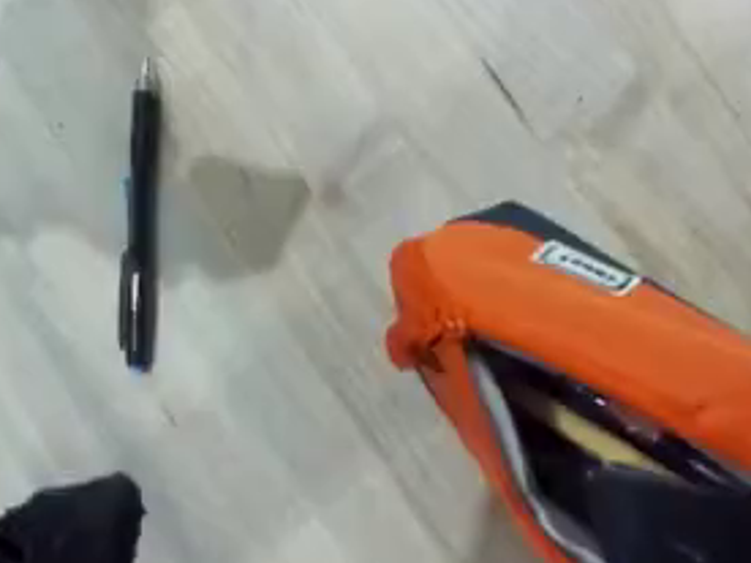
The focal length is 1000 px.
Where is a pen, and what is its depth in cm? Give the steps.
Pixel: (145, 99)
Opposite edges: (136, 368), (142, 66)
Size in the image = sqrt((142 - 136)**2 + (368 - 66)**2) = 302 px
True size ~ 14.2 cm
Depth = focal length * true size / size in the image = 1000 * 14.2 / 302 = 47.0 cm
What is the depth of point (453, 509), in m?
0.43
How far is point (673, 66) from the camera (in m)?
0.39
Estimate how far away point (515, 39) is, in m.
0.41
